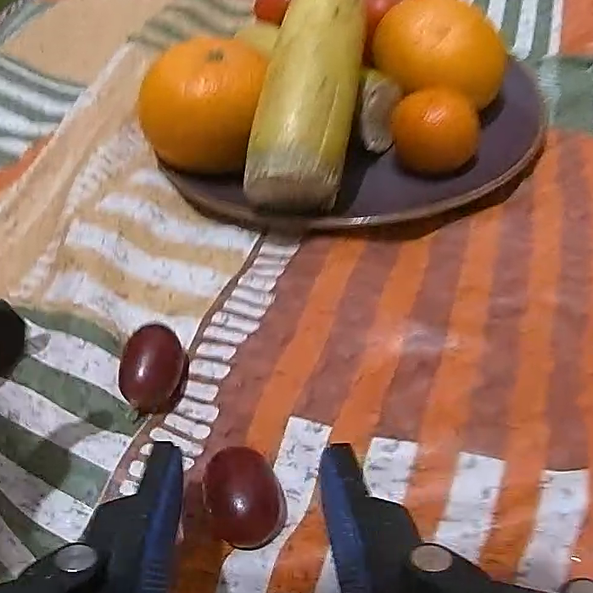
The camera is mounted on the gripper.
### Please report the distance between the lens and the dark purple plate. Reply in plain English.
The distance between the camera and the dark purple plate comes out to 201 mm.

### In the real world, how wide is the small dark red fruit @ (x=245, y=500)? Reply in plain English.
The width across the small dark red fruit @ (x=245, y=500) works out to 19 mm.

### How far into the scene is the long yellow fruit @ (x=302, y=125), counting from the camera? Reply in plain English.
The long yellow fruit @ (x=302, y=125) has a depth from the camera of 169 mm.

